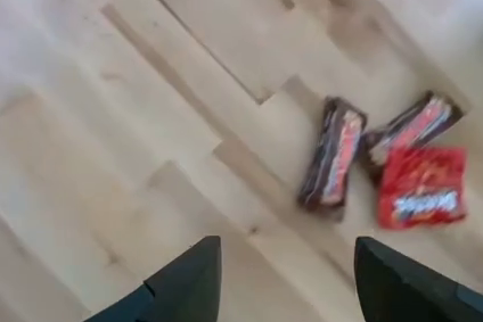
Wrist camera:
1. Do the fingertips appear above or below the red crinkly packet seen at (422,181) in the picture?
below
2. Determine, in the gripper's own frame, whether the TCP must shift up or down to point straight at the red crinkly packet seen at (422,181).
down
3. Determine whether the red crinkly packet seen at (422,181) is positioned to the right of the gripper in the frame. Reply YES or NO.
YES
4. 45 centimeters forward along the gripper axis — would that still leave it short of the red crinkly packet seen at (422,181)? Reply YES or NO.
NO
